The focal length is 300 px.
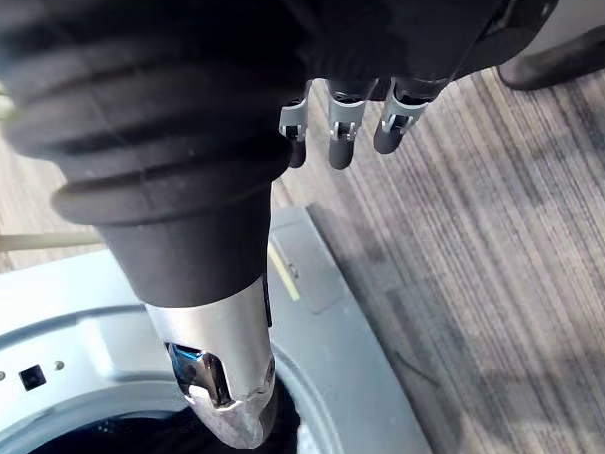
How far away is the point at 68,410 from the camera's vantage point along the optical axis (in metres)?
0.222

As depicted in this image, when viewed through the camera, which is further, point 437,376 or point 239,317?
point 437,376

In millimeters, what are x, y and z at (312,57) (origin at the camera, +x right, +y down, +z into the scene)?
(2, -36, 67)

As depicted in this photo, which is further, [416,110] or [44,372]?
[44,372]

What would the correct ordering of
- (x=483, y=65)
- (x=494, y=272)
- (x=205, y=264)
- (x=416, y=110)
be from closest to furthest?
(x=205, y=264) < (x=483, y=65) < (x=416, y=110) < (x=494, y=272)

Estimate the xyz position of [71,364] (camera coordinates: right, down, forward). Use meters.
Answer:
(-0.187, 0.111, 0.235)

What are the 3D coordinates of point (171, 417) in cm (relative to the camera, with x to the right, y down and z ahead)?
(-12.1, 17.6, 27.2)

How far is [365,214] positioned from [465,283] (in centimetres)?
17.4

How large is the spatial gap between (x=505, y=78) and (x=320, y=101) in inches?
10.01

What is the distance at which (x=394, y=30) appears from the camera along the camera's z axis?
7.1 cm

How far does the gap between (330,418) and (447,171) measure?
35.6 cm

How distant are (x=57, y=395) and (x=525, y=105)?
0.543 m

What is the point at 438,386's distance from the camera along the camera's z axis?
48.2cm

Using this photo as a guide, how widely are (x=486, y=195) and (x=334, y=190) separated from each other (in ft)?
0.724

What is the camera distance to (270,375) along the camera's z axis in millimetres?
81

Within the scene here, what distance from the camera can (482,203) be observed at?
0.410 m

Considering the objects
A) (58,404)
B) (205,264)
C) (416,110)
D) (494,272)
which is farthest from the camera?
(494,272)

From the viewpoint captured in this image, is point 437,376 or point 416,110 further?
point 437,376

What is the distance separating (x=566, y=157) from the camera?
357 mm

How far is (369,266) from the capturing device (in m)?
0.513

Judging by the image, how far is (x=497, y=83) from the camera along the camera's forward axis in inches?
14.96

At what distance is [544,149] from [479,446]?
43.5 centimetres

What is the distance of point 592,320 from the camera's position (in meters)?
0.368
